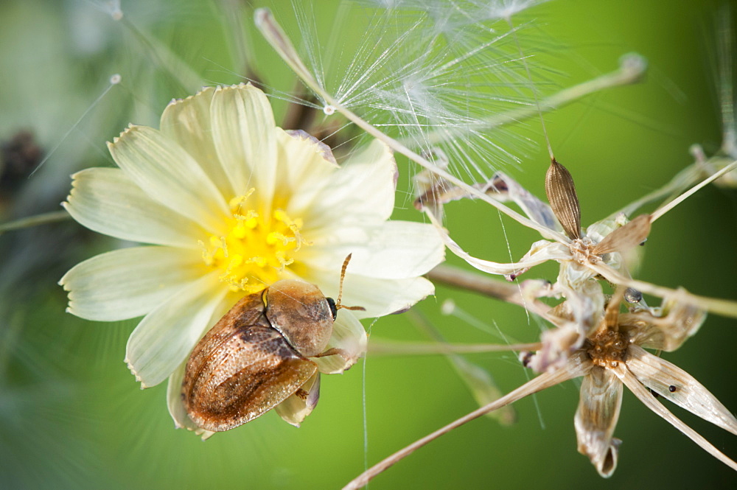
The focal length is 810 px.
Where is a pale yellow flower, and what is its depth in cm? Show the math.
Pixel: (237, 228)
Edge pixels: (81, 222), (429, 225)
Size in the image = √((429 - 81)² + (225 - 222)²) = 348 px
Physical size ≈ 1.2 cm
Distance = focal length × physical size / size in the image = 810 × 1.2 / 348 = 2.8 cm
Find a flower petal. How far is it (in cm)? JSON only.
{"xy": [128, 281], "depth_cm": 2.9}
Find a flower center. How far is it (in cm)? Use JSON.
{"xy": [253, 246], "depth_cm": 3.1}
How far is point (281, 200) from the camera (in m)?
0.031
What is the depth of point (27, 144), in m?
0.035
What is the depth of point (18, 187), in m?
0.034
